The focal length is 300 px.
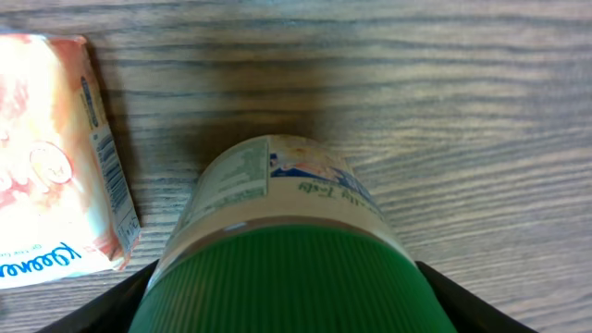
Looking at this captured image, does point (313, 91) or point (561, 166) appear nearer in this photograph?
point (313, 91)

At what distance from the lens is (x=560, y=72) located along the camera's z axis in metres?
0.112

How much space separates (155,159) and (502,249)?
0.161 m

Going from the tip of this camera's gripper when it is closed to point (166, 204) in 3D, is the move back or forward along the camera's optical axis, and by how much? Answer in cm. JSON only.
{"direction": "forward", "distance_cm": 2.4}

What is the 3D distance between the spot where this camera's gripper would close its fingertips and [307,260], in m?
0.042

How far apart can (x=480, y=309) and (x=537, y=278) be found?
0.417 ft

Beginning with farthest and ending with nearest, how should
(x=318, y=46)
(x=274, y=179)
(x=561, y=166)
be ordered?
(x=561, y=166) → (x=318, y=46) → (x=274, y=179)

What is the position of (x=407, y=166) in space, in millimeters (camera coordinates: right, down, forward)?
(46, 1, 122)

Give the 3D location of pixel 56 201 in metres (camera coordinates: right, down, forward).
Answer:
(-0.069, 0.010, 0.086)

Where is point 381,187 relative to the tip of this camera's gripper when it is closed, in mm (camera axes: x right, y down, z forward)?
(37, -26, 30)

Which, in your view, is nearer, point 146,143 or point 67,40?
point 67,40

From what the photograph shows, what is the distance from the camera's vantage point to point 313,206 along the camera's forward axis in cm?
6.9

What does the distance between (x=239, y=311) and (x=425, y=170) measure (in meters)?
0.100

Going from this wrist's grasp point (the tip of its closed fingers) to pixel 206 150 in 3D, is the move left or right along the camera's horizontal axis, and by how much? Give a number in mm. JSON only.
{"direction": "left", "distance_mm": 32}

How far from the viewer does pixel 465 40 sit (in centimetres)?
10.4

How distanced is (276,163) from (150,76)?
0.177ft

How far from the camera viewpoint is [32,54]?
0.241 ft

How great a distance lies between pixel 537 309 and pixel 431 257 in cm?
7.9

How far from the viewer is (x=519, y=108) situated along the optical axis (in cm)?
11.6

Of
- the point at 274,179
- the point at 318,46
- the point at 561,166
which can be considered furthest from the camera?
the point at 561,166

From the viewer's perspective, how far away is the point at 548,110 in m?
0.117

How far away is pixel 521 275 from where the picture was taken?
151 millimetres

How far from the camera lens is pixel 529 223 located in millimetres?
138

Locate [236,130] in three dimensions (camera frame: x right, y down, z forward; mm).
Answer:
(-21, -13, 110)

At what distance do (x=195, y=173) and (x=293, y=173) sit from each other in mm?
51

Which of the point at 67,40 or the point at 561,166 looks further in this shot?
the point at 561,166

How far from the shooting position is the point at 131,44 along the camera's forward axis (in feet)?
0.315
